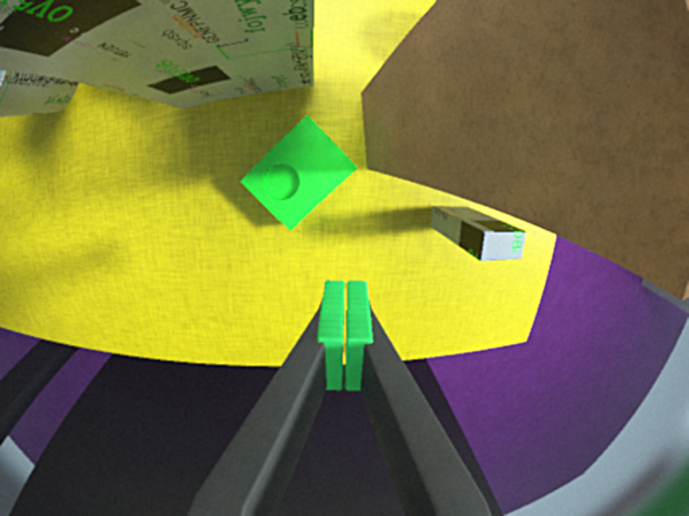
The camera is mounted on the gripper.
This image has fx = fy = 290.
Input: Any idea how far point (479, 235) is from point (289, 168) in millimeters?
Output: 150 millimetres.
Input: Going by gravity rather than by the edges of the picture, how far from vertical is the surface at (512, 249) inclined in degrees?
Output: 90 deg.
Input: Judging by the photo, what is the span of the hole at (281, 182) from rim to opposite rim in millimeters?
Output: 29 millimetres.
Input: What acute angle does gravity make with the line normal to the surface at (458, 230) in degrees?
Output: 90 deg.
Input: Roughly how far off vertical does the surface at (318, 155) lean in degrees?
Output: 90 deg.
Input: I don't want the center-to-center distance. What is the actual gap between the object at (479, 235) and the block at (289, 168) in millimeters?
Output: 82 millimetres.
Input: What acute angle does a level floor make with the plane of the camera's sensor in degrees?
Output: 21 deg.
